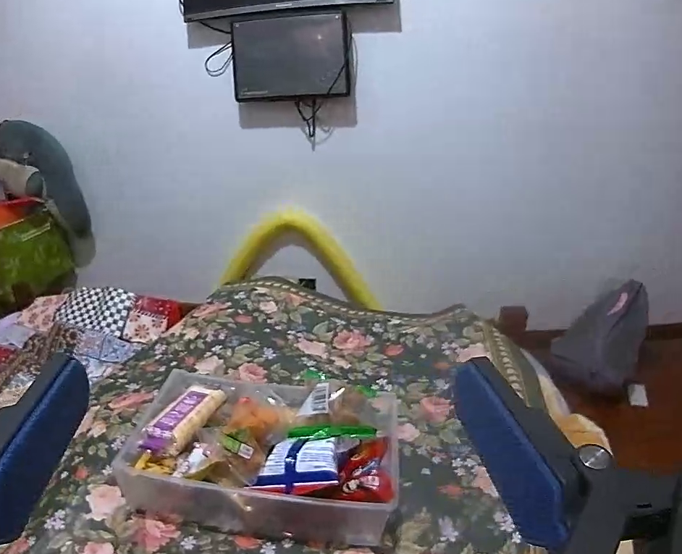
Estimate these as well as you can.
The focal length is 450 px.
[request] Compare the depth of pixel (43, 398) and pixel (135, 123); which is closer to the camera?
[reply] It's pixel (43, 398).
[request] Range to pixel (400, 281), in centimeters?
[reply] That's 168.5 cm.
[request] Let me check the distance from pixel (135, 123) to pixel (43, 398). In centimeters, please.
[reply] Roughly 173.3 cm.
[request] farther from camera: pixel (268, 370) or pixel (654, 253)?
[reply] Pixel (654, 253) sits farther back.
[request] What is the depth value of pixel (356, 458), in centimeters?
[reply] 40.9 cm, roughly.
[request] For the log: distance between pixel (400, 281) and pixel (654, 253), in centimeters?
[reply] Straight line: 111.1 cm.
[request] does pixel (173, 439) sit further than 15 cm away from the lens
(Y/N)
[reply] Y
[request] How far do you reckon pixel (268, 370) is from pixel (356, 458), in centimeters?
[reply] Around 25.5 cm, point to point.
